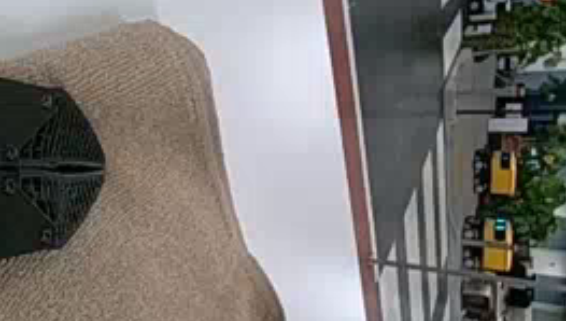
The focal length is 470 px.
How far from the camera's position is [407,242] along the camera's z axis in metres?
4.017

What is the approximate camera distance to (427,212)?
462.3 centimetres

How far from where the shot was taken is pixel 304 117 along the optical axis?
366mm

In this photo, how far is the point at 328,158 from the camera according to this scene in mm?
404

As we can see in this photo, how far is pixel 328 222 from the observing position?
40.9cm

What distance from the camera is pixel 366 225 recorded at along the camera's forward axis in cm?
309.5

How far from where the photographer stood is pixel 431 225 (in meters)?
4.834
